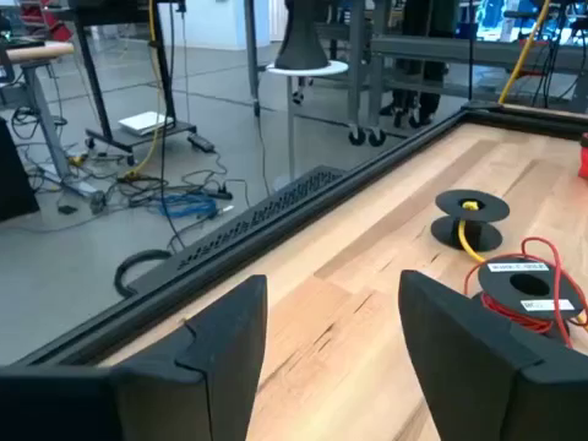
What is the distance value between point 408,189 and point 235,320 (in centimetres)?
44.9

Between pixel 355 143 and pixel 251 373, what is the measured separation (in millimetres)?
2852

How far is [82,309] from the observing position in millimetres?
1421

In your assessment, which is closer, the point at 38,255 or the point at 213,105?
the point at 38,255

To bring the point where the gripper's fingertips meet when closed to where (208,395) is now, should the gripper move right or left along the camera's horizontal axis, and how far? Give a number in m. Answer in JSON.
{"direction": "left", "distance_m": 0.024}

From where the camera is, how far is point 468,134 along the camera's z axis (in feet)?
2.188

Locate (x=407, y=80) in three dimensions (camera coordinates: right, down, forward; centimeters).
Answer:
(75.9, -93.9, 265.1)

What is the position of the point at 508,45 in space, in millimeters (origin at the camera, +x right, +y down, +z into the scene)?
(1072, -870, 1959)

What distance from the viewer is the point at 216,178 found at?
2369mm

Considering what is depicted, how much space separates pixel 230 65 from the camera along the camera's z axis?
495.3 cm

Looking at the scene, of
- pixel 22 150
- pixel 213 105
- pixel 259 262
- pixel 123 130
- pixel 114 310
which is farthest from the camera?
pixel 213 105

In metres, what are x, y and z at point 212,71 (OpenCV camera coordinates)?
(-0.994, -1.817, 4.855)

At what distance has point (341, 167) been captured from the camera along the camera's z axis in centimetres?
248.7

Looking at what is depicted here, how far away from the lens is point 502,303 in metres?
0.262

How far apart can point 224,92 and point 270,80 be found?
576 mm

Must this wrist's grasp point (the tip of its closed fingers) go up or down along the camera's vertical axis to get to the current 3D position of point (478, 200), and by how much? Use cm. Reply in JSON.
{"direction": "up", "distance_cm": 4.0}

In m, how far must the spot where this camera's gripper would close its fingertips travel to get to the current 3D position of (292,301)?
0.215

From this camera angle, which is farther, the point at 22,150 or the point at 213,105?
the point at 213,105

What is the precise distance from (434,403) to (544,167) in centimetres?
56.4

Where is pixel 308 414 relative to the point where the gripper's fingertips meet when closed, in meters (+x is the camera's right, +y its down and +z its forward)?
(-0.003, 0.095, 0.123)

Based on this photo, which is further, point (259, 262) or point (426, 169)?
point (426, 169)

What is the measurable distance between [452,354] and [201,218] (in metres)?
1.949

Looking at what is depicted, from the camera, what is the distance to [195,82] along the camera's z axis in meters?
4.378

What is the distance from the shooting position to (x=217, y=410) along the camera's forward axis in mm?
65

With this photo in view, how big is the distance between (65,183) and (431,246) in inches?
95.87

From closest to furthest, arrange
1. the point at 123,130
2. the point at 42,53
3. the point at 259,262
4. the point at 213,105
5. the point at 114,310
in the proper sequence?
the point at 114,310, the point at 259,262, the point at 42,53, the point at 123,130, the point at 213,105

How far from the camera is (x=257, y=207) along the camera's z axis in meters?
0.835
